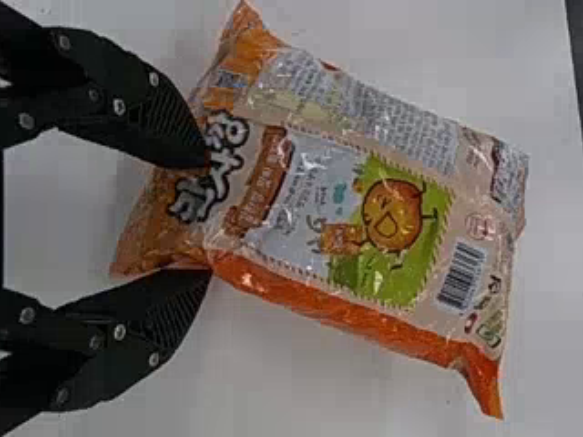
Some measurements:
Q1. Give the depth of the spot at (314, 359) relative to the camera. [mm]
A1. 241 millimeters or so.

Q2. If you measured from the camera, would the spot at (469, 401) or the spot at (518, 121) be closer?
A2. the spot at (469, 401)

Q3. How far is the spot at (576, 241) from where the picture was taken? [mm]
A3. The spot at (576, 241) sits about 389 millimeters away.

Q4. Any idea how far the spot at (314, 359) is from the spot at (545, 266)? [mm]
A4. My estimate is 260 millimeters.

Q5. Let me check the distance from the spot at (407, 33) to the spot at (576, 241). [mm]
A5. approx 279 millimeters

